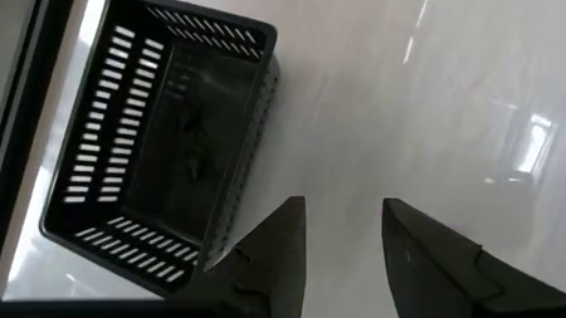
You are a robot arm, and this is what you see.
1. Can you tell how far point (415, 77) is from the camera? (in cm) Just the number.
23
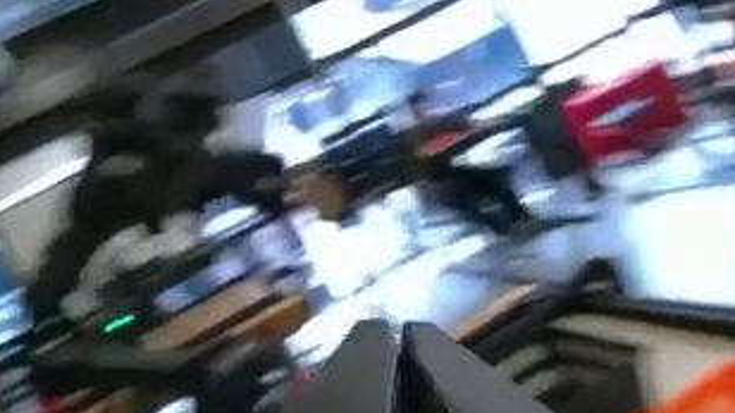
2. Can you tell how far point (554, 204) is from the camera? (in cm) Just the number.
397
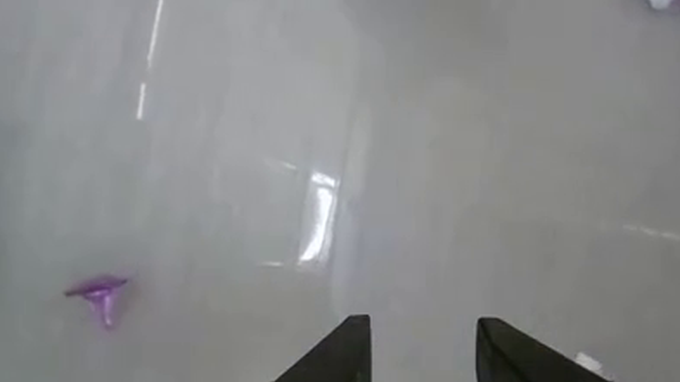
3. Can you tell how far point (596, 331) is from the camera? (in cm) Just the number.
29
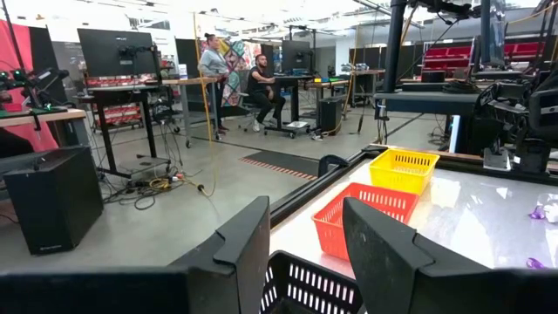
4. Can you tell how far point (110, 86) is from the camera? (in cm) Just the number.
276
